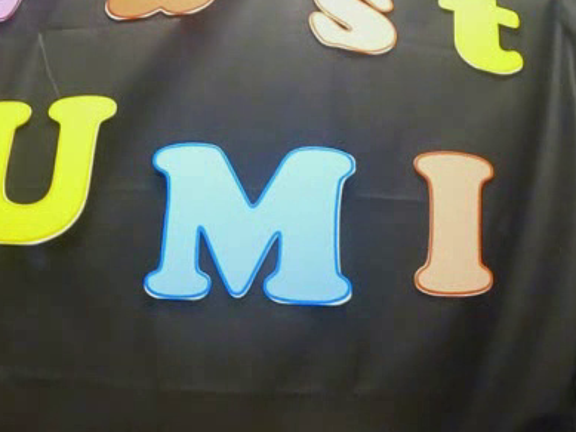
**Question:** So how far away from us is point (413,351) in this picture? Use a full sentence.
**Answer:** The estimated depth of point (413,351) from the camera is 31.0in.

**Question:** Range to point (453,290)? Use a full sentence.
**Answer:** Point (453,290) appears at a camera distance of 31.8in.

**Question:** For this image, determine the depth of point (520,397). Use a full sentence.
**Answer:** Point (520,397) is at a depth of 30.6in.

